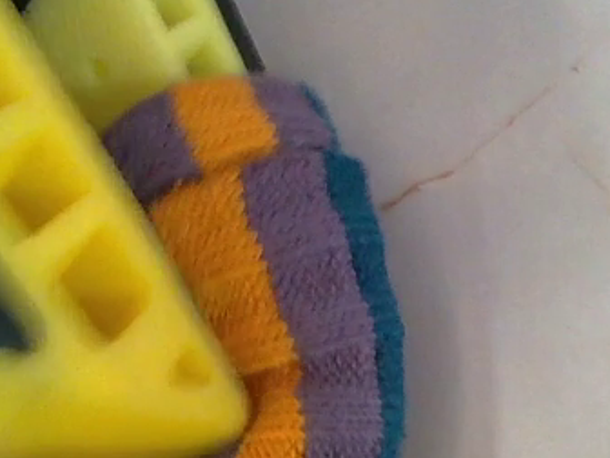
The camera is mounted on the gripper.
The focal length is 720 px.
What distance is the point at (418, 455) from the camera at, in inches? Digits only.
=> 3.9
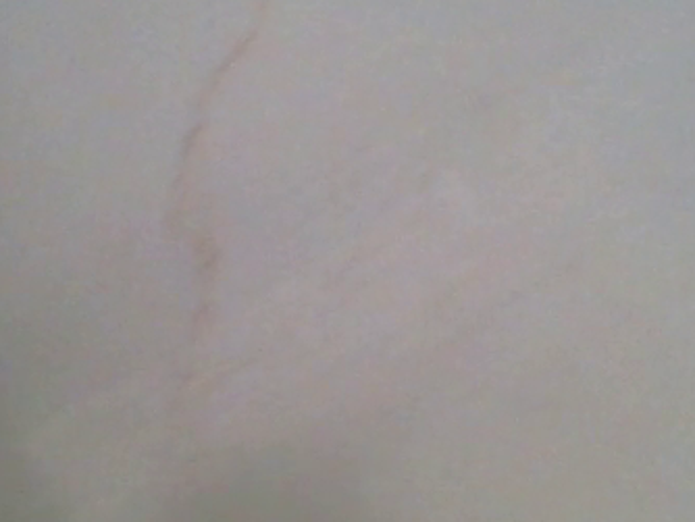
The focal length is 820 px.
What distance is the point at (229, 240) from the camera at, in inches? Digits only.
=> 5.0
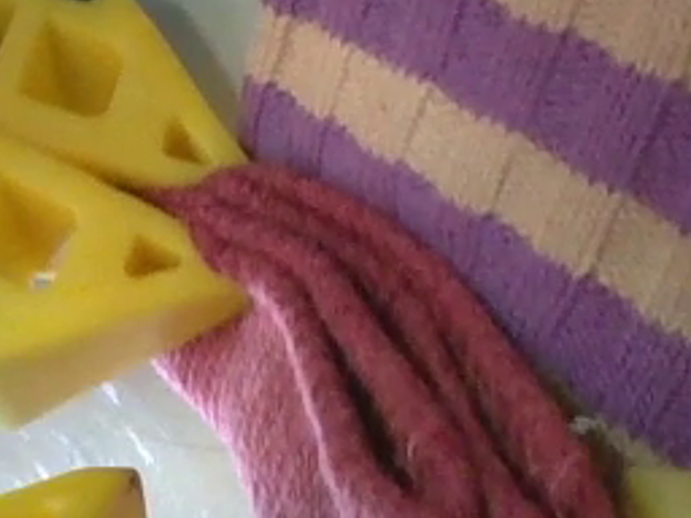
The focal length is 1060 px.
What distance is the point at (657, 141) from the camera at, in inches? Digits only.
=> 3.8
